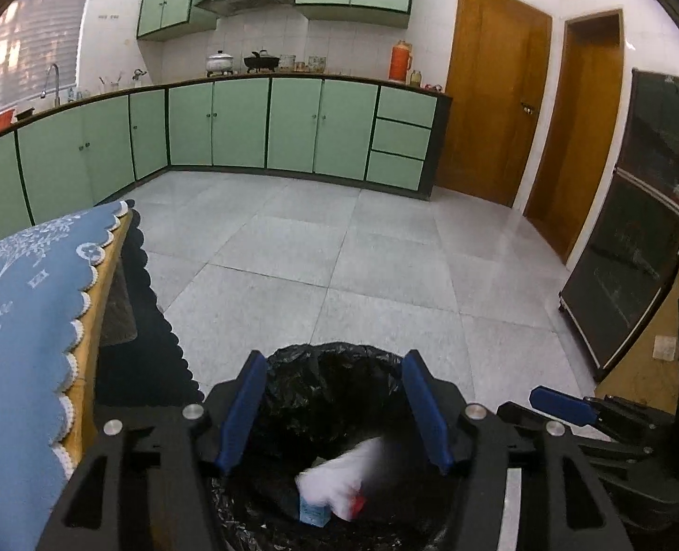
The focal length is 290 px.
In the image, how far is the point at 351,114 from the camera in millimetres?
1719

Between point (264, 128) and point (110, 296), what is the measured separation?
186.4 cm

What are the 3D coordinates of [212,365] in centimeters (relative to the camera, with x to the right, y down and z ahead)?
(-34.5, 24.2, 70.4)

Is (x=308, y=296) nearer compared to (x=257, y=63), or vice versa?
(x=308, y=296)

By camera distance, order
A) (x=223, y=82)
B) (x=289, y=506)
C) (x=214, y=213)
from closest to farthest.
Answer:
(x=289, y=506) < (x=214, y=213) < (x=223, y=82)

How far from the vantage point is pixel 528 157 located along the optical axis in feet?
6.891

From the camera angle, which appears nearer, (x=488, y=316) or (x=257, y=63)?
(x=488, y=316)

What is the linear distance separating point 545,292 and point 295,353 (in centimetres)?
140.7

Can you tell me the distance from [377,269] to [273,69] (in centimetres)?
181.9

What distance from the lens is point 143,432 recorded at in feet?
0.196

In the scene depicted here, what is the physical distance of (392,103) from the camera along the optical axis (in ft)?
5.353

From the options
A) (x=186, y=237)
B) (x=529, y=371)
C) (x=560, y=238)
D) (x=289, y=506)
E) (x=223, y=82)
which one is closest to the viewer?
(x=289, y=506)

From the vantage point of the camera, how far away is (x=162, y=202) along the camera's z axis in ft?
5.078

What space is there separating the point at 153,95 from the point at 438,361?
2.553 meters

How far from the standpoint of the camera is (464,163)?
228.0 cm

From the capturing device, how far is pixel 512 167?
2196 millimetres

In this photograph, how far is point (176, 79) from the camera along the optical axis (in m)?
2.075

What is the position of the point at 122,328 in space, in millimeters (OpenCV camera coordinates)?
(-366, 85, 382)

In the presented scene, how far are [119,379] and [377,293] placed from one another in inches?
34.19

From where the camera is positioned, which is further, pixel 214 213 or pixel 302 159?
pixel 302 159

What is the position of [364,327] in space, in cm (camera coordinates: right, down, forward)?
(7.8, 16.3, 90.3)

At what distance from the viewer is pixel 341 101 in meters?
1.674

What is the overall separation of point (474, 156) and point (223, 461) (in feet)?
8.944
